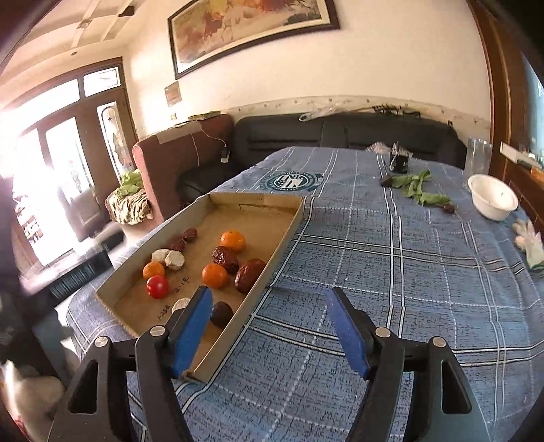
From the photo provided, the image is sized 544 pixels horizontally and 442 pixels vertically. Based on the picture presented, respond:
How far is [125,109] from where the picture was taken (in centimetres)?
232.8

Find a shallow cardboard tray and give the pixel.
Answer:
[284,235]

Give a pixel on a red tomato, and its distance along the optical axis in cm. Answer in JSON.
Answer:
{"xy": [157, 286], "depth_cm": 23.0}

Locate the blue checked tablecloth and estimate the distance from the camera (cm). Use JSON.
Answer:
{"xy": [391, 258], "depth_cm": 24.9}

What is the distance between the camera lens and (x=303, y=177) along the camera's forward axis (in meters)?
0.51

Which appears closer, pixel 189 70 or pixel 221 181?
pixel 221 181

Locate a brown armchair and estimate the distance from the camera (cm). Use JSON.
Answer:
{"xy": [177, 160], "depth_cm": 143.9}

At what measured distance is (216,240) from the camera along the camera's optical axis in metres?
0.33

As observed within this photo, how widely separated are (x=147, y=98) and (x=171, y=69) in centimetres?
71.3

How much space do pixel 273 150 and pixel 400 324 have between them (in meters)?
1.54

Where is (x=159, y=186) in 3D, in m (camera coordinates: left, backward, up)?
(0.827, -1.402, 0.363)

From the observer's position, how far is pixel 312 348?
0.17 m

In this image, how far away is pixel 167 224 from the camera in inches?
13.25

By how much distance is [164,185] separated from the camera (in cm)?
143.2

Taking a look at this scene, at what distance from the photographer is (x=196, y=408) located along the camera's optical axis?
0.13m

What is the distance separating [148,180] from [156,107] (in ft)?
5.81

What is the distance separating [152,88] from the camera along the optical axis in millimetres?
2040

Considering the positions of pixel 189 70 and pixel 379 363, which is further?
pixel 189 70

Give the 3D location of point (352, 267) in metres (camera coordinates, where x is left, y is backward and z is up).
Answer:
(-0.108, -0.252, -0.042)

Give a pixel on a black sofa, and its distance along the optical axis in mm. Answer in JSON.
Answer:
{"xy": [340, 136], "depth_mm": 1222}

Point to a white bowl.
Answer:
(492,201)

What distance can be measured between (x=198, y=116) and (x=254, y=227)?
1.64m

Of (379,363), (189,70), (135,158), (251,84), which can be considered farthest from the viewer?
(189,70)
